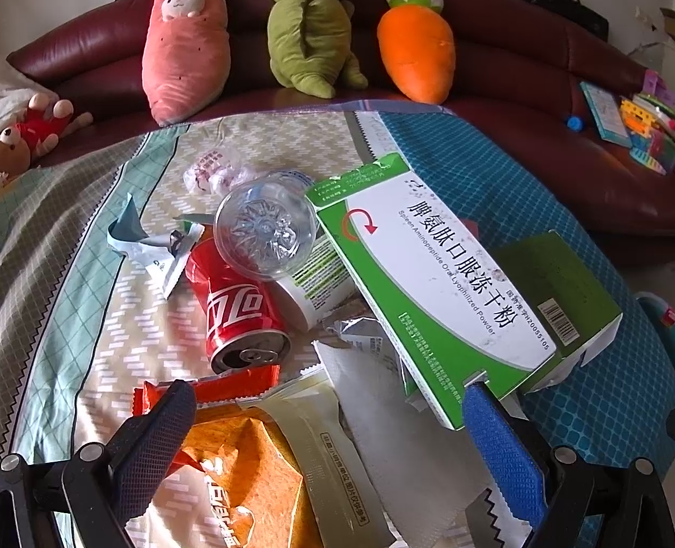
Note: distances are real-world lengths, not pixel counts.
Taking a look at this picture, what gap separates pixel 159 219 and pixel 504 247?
0.342 m

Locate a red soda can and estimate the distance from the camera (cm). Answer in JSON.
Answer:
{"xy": [240, 316], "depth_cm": 18.5}

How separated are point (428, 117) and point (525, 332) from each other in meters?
0.506

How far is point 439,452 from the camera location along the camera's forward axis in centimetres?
17.8

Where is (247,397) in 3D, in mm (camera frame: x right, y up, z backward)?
(-46, -63, -157)

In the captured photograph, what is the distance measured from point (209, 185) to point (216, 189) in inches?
0.73

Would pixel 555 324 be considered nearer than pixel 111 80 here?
Yes

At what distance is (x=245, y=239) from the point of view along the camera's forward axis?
200 mm

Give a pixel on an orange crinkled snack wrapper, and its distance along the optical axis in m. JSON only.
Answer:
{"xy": [261, 504], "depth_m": 0.112}

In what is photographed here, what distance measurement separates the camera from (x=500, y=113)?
0.797 metres

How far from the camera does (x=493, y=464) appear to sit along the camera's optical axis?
0.076 metres

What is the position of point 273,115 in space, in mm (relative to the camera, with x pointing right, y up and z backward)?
(-106, 269, -506)

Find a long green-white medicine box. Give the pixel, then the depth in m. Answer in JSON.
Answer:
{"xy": [438, 289], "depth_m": 0.162}

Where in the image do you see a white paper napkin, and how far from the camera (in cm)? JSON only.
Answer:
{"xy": [406, 456], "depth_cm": 17.6}

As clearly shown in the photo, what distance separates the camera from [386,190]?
0.637 feet

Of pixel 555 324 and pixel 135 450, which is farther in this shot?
pixel 555 324

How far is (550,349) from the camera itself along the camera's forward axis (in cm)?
14.1

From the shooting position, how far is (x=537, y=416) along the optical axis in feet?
0.635

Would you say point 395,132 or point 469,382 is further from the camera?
point 395,132

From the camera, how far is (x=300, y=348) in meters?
0.229

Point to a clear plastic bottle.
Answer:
[265,233]

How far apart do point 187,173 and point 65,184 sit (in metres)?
0.256
